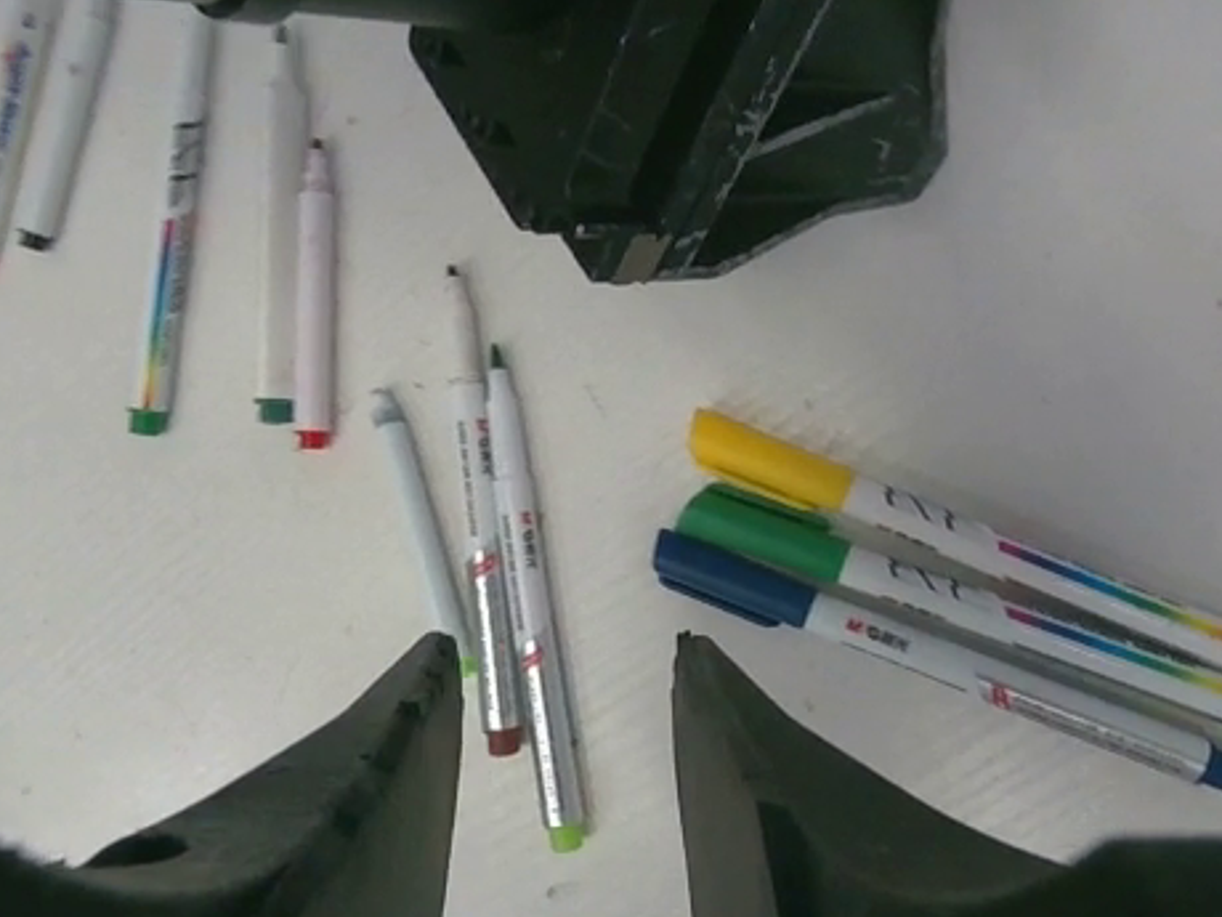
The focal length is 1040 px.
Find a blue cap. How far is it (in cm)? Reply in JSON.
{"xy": [699, 570], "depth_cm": 25.7}
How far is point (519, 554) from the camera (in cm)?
27.1
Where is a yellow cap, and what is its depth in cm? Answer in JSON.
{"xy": [737, 450], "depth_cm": 25.3}
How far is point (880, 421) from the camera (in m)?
0.252
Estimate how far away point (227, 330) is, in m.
0.302
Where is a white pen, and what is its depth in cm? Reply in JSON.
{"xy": [86, 30], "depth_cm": 30.6}
